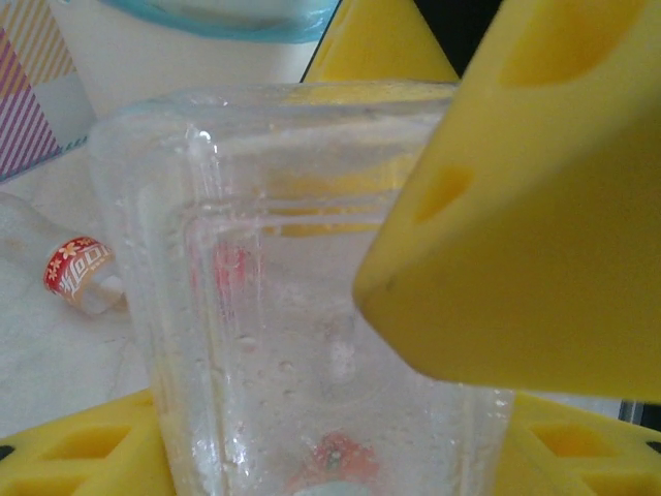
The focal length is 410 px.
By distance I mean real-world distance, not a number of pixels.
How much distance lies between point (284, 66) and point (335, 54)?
23.7cm

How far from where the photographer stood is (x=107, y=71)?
1.009 ft

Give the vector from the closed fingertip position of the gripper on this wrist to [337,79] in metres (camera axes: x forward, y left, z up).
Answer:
(0.009, -0.002, 0.078)

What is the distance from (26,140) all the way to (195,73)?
34.6 centimetres

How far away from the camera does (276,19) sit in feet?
0.903

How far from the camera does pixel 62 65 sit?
1.597 feet

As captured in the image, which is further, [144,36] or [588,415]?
[144,36]

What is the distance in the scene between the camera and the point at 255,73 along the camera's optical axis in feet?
1.004

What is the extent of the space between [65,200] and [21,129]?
0.109 m

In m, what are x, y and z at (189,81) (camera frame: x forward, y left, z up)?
(0.297, 0.100, 0.124)

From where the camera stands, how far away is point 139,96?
31.7cm

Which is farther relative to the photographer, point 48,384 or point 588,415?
point 48,384

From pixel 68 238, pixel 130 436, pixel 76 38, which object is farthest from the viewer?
pixel 68 238

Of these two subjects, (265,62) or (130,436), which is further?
(265,62)

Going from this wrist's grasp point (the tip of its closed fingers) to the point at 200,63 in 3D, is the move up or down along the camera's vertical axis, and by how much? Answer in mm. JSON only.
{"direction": "up", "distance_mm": 166}

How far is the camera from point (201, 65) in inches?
11.28

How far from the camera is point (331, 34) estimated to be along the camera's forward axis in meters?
0.102

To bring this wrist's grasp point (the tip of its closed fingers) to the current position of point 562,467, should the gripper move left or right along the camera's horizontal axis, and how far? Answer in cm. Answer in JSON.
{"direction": "right", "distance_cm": 3.3}

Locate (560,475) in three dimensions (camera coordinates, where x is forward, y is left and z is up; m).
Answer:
(0.055, -0.032, -0.031)

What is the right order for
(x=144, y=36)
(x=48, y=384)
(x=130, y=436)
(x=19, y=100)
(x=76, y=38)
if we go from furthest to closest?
1. (x=19, y=100)
2. (x=48, y=384)
3. (x=76, y=38)
4. (x=144, y=36)
5. (x=130, y=436)

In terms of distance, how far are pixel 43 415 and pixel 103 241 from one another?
18.7cm

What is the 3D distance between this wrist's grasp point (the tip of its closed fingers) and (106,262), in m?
0.342

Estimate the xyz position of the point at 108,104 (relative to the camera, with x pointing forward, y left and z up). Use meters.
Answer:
(0.342, 0.184, 0.123)

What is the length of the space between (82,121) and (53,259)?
273 millimetres

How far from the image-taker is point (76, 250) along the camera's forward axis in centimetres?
36.7

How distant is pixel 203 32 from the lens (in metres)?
0.264

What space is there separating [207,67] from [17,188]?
0.342m
